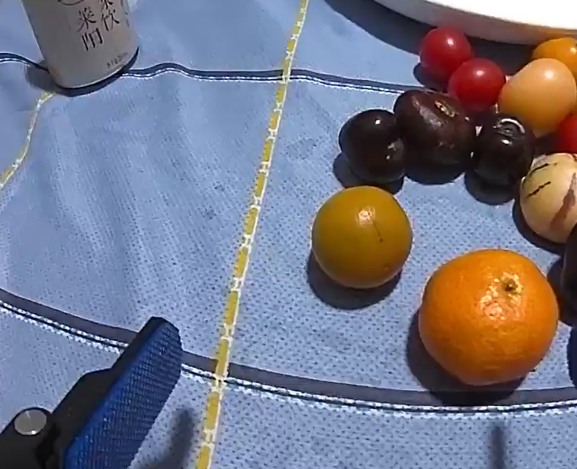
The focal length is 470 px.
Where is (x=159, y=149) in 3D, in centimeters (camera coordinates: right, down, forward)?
(-6.8, -4.2, 23.7)

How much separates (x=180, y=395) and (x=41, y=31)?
8.66 inches

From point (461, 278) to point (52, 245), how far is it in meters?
0.181

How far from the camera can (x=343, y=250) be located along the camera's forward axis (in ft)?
0.529

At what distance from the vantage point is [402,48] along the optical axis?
0.267m

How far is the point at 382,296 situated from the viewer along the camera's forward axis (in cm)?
18.0

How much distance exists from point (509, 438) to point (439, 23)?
0.225 m

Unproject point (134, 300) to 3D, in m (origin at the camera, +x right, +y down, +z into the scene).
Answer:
(-0.064, 0.027, 0.188)

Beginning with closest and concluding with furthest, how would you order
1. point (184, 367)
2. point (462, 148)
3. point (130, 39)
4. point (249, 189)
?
1. point (184, 367)
2. point (462, 148)
3. point (249, 189)
4. point (130, 39)

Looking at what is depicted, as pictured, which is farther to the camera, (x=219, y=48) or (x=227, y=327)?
(x=219, y=48)

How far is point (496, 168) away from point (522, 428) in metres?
0.109

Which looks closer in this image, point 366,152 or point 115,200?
point 366,152

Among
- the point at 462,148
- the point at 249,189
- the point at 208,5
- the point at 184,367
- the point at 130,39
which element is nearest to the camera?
the point at 184,367

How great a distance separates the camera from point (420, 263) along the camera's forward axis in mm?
186

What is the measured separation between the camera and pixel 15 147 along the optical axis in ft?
0.821

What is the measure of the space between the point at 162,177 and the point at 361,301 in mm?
114

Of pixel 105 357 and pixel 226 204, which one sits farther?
pixel 226 204

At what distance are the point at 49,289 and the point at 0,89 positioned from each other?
183 millimetres

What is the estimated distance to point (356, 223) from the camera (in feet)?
0.526

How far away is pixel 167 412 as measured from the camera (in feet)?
0.531

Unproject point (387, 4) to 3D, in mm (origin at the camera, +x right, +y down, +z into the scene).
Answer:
(58, -142, 263)

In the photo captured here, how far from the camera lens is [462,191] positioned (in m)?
0.203

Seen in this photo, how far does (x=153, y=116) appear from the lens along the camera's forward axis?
0.253 metres
